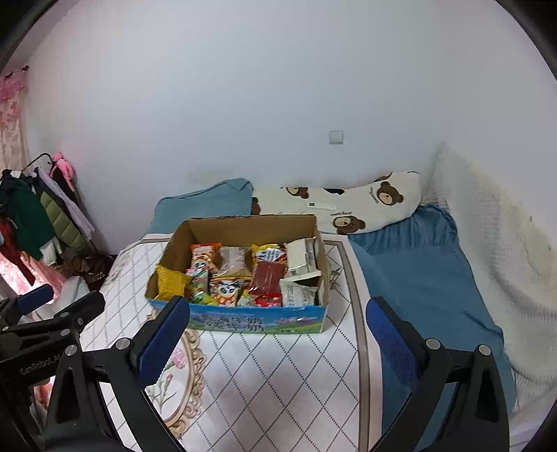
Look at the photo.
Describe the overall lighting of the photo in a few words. bright and fairly even
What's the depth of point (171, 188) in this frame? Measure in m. Depth: 1.366 meters.
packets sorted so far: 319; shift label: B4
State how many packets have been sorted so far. 319 packets
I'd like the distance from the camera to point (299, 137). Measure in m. Maybe 1.131 meters.
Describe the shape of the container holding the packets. rectangular, box-shaped
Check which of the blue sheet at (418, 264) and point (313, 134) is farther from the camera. That would be point (313, 134).
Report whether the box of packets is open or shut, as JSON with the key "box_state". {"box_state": "open"}
